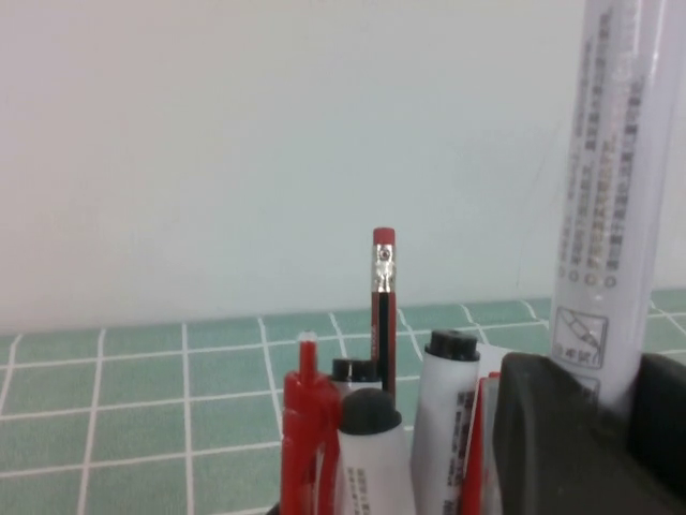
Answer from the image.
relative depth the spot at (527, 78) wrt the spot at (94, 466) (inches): 3.6
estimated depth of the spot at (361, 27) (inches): 15.1
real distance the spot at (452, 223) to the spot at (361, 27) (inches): 6.1
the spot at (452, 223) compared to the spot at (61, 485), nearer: spot at (61, 485)
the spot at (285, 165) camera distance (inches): 16.4
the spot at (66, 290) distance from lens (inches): 16.7
